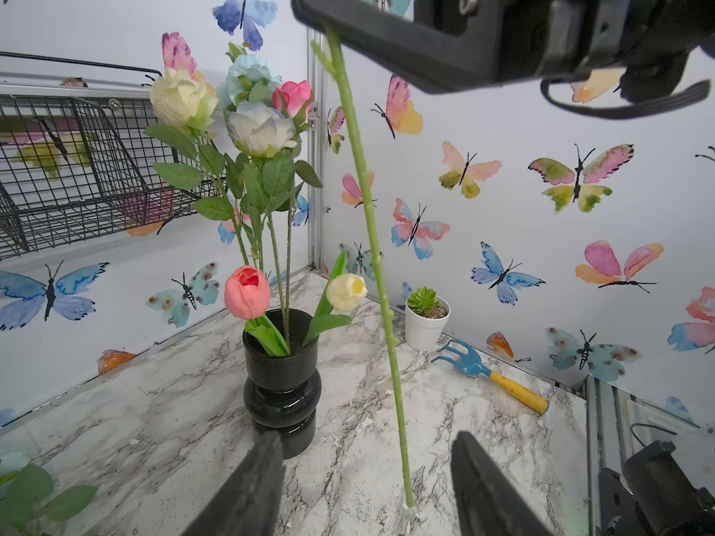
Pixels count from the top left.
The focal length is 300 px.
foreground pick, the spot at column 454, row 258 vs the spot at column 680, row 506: the spot at column 680, row 506
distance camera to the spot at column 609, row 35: 9 centimeters
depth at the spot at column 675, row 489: 28 centimeters
